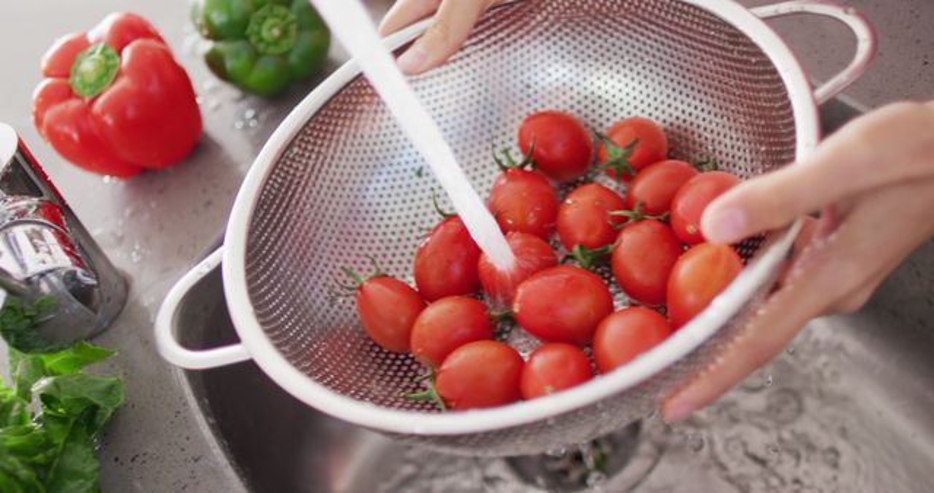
Tell me the distance from the viewpoint to the colander handle near column 168, row 324. Report lengths in millimeters. Roughly is fine. Leave out the unit.
Answer: 567
Tell me the distance from the viewpoint to the cherry tomato near column 562, row 305. Report lengths in millimeters. Roughly is fine. Leave out the unit.
Answer: 570
Tell me the distance from the viewpoint to the red bell pepper near column 117, row 99. Report lengths in millimeters. Roughly is fine. Leave out the unit.
Answer: 707
How much is the width of the cherry tomato near column 562, row 305? Report lengths in millimeters. Roughly is fine. Leave out the unit.
Answer: 32
Any idea how wide the red bell pepper near column 117, row 99 is? Report lengths in millimeters. Roughly is fine. Leave out the unit.
Answer: 82
